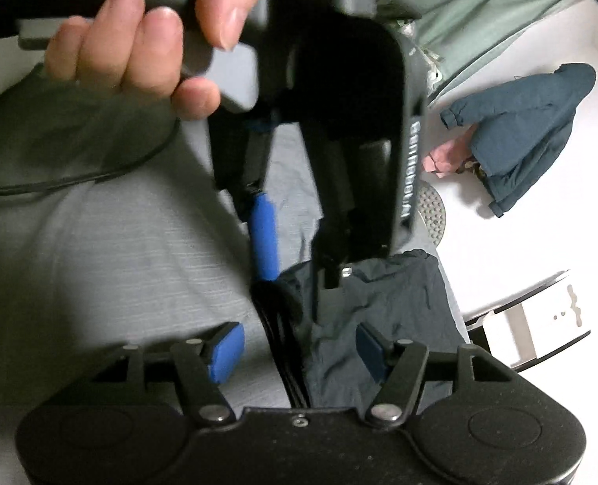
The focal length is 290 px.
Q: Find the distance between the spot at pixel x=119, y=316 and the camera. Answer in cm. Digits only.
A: 11.7
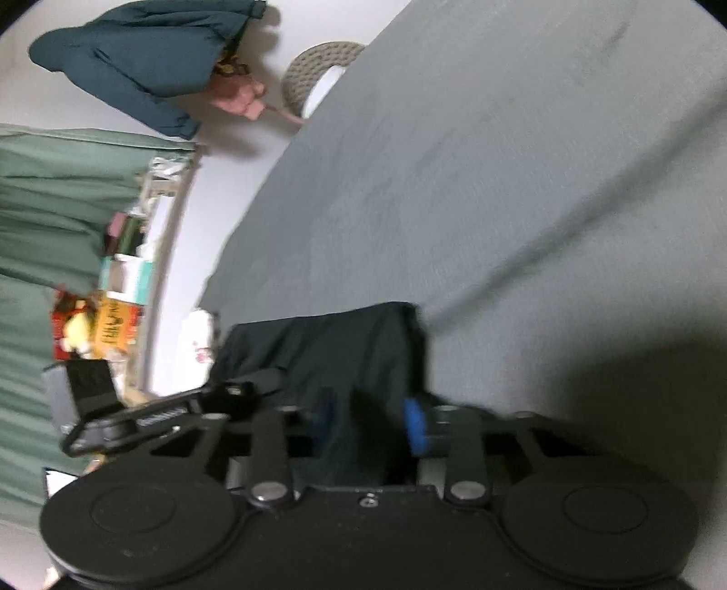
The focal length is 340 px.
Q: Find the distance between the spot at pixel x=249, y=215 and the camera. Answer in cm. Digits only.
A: 46.1
